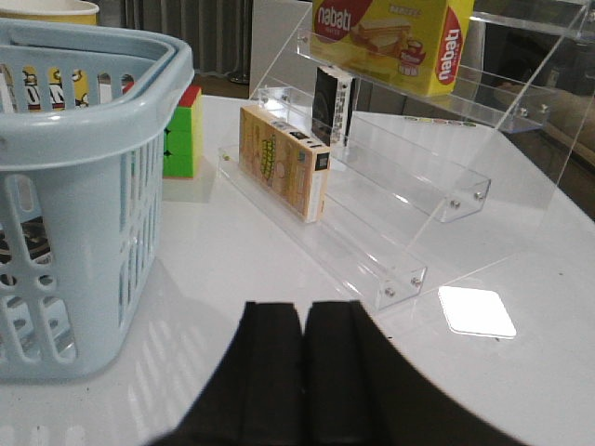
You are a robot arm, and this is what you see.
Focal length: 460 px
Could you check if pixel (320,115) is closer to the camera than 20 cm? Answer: no
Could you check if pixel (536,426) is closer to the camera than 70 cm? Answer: yes
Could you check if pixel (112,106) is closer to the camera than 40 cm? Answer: yes
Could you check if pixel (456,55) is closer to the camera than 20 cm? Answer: no
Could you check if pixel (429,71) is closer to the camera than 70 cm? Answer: yes
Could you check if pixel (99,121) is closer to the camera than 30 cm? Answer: yes
